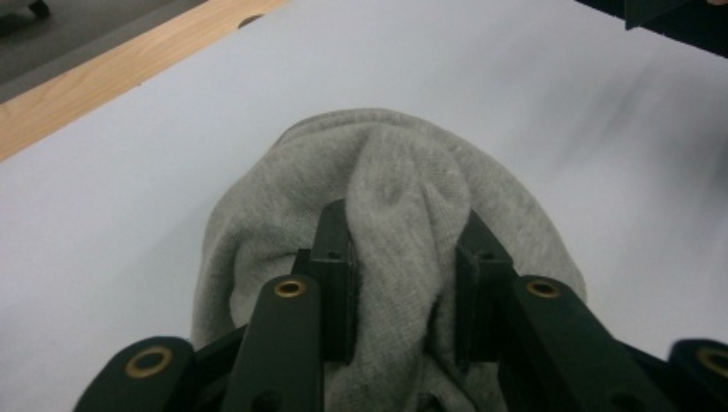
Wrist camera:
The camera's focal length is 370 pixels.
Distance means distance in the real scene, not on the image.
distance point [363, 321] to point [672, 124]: 36.9 cm
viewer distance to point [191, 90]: 32.7 cm
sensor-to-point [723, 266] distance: 25.1 cm
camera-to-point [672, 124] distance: 31.9 cm
